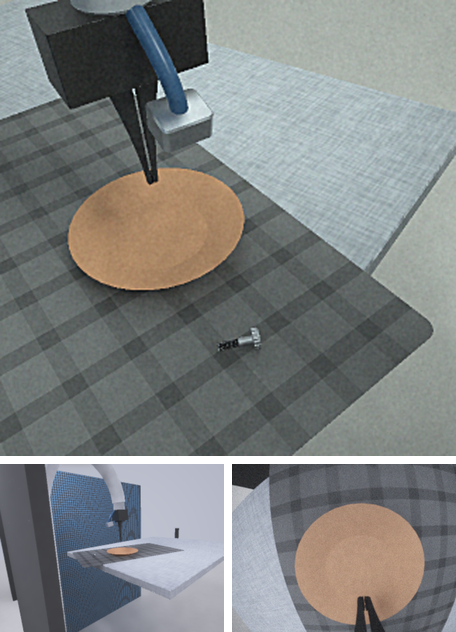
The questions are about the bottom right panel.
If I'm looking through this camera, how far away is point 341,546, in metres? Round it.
It's about 0.17 metres away.
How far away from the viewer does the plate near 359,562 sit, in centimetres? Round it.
Roughly 17 centimetres from the viewpoint.
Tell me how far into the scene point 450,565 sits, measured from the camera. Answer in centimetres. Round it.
Somewhere near 16 centimetres.
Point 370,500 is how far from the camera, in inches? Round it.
6 inches or so.
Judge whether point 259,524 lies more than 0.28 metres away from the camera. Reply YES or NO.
NO
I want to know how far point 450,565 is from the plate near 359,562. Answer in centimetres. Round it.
They're about 18 centimetres apart.
